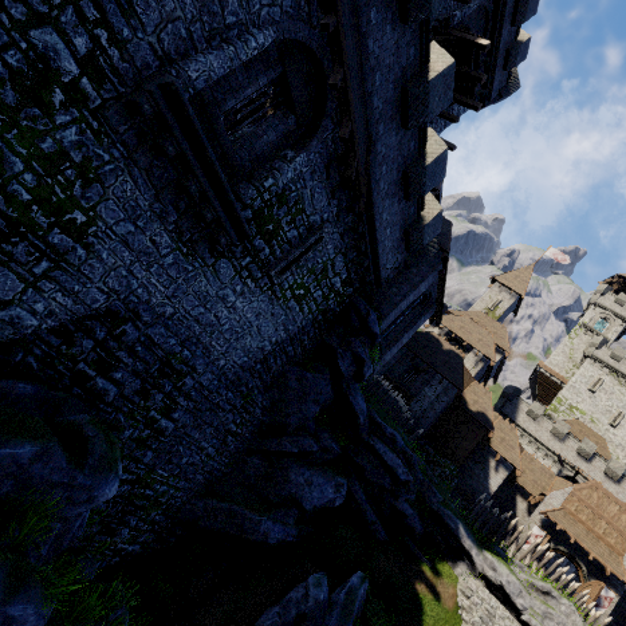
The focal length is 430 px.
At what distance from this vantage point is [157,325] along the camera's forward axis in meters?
11.2

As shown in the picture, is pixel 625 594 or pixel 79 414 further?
pixel 625 594

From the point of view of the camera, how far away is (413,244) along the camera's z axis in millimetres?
17295

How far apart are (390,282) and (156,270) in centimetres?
1087

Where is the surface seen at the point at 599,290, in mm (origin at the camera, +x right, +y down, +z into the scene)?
(42452, -3401, 60816)

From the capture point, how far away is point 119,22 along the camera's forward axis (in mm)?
6929

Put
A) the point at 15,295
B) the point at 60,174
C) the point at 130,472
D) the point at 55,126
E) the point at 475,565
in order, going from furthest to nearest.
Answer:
the point at 475,565 > the point at 130,472 > the point at 15,295 > the point at 60,174 > the point at 55,126

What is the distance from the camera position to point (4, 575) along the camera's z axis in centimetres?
733

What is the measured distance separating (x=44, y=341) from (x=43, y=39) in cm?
572

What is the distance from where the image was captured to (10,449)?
756cm

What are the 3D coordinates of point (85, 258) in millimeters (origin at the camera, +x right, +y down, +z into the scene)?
(-4593, -1129, 8966)

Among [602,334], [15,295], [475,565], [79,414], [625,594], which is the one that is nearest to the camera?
[15,295]

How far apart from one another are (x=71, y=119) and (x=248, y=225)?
4.86 metres

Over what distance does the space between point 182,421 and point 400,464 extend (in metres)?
11.4

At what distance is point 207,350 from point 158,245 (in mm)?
4387

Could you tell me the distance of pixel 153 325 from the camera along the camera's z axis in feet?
36.5

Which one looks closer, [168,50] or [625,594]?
[168,50]

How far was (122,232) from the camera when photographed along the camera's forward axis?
9176 mm

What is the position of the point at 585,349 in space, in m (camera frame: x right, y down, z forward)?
(37.42, 4.93, 56.87)

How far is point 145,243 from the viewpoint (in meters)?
9.70

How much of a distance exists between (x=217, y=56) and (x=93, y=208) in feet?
12.3

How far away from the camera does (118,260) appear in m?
9.51

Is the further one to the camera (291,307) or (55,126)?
(291,307)
